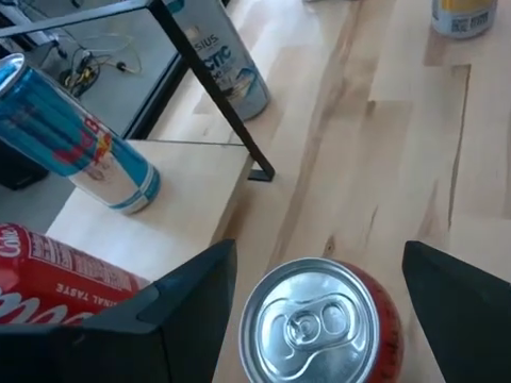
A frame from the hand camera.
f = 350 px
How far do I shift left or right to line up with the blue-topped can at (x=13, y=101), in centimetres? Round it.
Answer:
left by 18 centimetres
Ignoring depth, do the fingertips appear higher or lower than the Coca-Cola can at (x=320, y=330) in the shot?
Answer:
higher
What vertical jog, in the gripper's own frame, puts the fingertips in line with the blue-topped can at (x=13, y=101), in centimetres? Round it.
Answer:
up by 4 centimetres
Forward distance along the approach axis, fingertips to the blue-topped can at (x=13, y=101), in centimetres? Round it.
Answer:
12 centimetres
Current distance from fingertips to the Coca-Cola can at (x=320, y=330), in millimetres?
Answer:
33 millimetres
